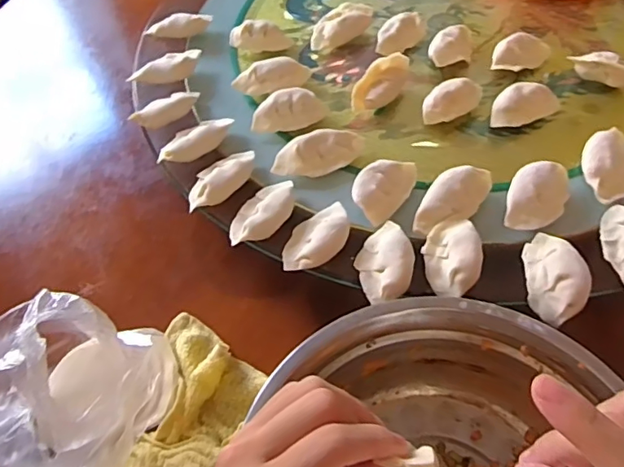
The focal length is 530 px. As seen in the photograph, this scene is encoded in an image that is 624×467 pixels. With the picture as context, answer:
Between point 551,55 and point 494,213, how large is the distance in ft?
0.69

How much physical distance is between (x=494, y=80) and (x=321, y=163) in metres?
0.20

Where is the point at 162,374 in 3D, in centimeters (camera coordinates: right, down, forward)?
(-11.1, 10.5, 39.8)

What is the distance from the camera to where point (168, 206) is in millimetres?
504

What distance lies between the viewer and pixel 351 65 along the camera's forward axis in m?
0.55

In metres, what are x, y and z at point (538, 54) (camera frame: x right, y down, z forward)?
(0.221, -0.175, 0.523)

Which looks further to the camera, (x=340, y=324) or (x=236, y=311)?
(x=236, y=311)

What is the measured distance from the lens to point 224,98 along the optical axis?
1.743ft

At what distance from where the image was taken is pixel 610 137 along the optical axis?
0.44 meters

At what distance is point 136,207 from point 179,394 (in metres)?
0.20

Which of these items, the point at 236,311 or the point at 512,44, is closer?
the point at 236,311

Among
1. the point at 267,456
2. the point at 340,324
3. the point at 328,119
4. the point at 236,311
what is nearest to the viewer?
the point at 267,456

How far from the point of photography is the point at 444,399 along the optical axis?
38.4 centimetres

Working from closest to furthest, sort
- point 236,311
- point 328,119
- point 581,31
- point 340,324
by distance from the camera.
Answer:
point 340,324, point 236,311, point 328,119, point 581,31

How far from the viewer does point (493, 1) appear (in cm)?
60.0

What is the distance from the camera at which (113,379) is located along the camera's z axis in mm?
307

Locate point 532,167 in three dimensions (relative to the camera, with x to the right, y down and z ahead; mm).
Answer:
(175, -53, 424)

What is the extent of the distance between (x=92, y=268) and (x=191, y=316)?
111 mm

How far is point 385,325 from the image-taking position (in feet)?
1.18

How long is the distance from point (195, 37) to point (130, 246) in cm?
25.6

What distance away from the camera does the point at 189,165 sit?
478 millimetres

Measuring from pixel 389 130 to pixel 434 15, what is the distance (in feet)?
0.61

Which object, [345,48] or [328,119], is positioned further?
[345,48]
